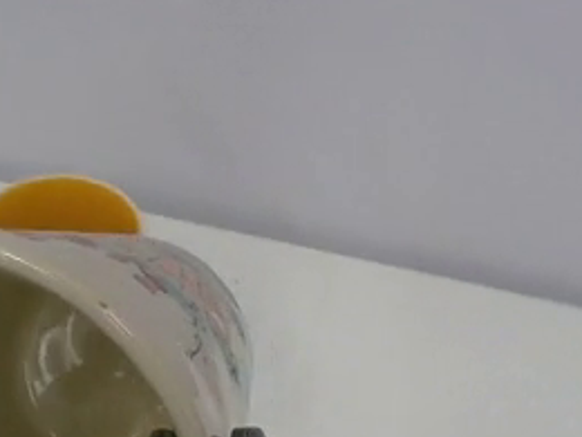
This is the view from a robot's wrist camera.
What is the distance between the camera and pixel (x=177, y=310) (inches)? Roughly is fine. 6in.
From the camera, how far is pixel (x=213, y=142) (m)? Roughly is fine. 0.58m.
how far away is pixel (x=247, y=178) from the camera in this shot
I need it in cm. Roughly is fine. 59cm.
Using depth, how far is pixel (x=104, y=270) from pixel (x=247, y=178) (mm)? 450mm.
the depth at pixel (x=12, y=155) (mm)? 613mm.
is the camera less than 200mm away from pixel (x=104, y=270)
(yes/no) Yes.
